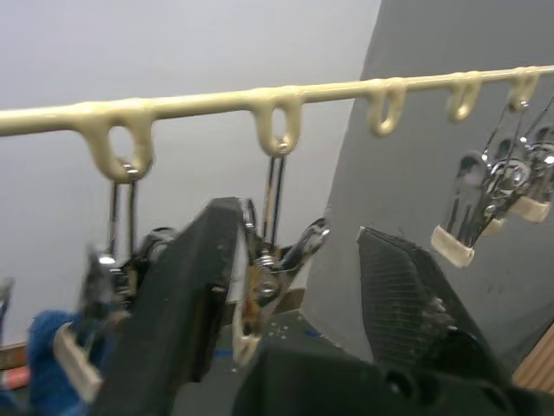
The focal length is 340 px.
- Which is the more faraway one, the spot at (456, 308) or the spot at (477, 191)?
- The spot at (477, 191)
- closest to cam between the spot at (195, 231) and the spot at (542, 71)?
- The spot at (195, 231)
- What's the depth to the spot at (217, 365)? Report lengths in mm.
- Approximately 102 millimeters
